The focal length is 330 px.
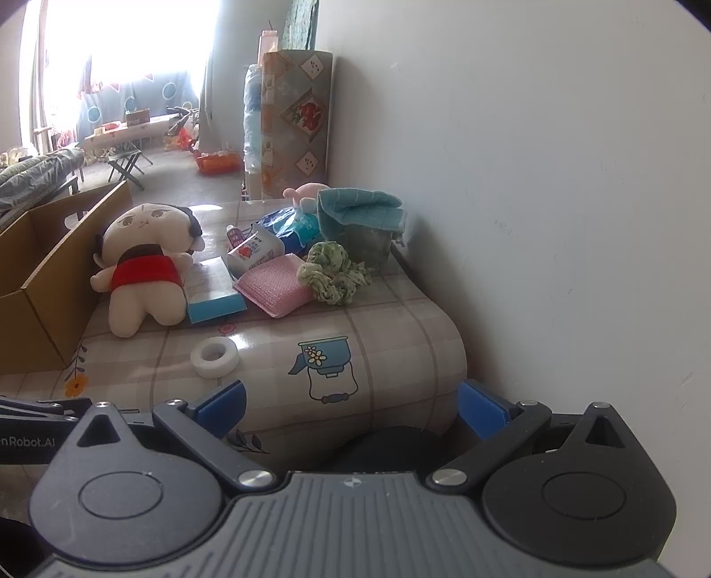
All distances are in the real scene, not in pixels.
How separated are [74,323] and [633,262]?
553 mm

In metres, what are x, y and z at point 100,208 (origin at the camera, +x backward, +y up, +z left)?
(-0.381, 0.141, 0.387)

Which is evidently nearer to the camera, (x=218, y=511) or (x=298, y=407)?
(x=218, y=511)

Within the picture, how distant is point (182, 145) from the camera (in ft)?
9.36

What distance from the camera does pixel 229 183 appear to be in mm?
2014

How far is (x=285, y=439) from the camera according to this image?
29.2 centimetres

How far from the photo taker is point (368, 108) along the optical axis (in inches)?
23.82

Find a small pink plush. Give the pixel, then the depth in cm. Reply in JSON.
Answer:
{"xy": [306, 191], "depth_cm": 53.5}

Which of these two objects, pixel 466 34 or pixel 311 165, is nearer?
pixel 466 34

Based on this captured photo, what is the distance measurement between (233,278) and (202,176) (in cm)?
214.1

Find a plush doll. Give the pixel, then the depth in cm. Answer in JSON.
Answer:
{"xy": [144, 262], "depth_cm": 33.2}

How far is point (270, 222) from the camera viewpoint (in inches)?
19.98

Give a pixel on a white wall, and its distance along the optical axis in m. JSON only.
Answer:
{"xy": [556, 200], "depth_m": 0.229}

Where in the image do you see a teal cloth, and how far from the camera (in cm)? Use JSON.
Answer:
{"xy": [360, 205], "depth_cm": 44.6}

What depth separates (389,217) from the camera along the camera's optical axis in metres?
0.44

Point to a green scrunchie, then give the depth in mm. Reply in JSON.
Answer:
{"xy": [333, 271], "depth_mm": 393}

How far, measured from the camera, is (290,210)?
0.52 m

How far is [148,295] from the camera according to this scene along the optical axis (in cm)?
32.8

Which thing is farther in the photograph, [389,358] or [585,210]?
[389,358]

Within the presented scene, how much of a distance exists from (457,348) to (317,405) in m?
0.16

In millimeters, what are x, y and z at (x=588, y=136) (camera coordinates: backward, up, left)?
(-182, 124, -175)

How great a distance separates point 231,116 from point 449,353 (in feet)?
8.51

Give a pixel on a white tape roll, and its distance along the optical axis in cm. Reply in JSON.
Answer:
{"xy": [213, 356], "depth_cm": 30.7}
